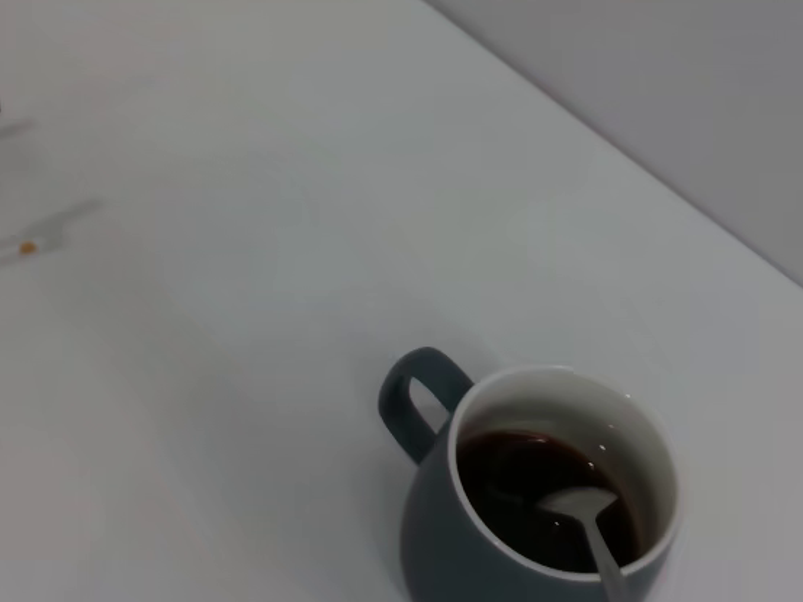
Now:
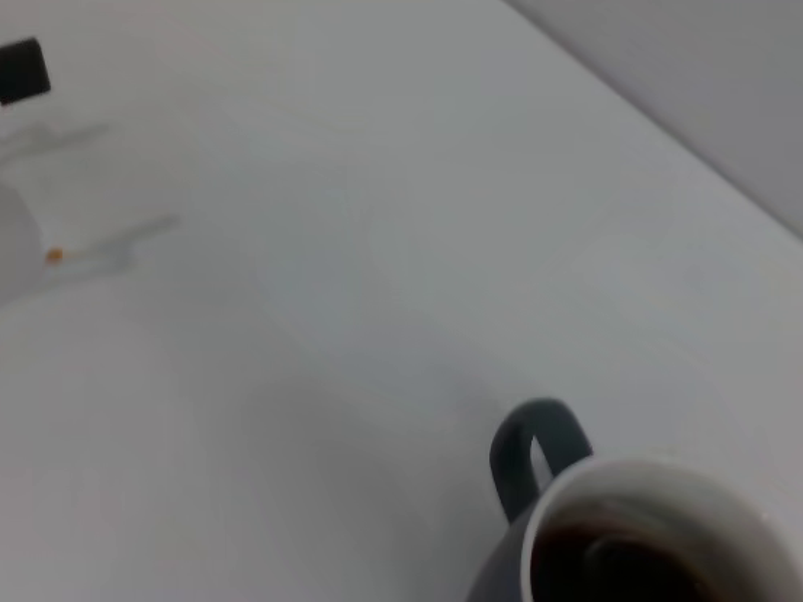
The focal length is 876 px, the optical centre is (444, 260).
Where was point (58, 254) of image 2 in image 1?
[0, 241]
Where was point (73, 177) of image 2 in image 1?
[7, 170]
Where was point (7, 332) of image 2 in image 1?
out of view
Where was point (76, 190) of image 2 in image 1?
[11, 182]
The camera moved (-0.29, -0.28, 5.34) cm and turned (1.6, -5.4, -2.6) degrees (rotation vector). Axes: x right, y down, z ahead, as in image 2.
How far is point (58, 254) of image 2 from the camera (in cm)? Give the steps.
Match in image 1: (0, 241)
Lens distortion: small
Corrected for the turn = (0, 241) rotated by (-1.6, 5.4, 2.6) degrees = (100, 248)
Shift in x = 100 - 58 = 42 px
Pixels from centre = 100 - 444 = -344 px
Depth = (focal length × move right - pixels from centre × move ahead) / shift = (876 × (-0.29) - (-344) × 5.34) / 42 = (-254.04 - (-1836.96)) / 42 = 1582.92 / 42 = 37.7 cm
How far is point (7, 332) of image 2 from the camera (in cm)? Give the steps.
Match in image 1: out of view, so can't triangulate
Depth ≈ 34.2 cm
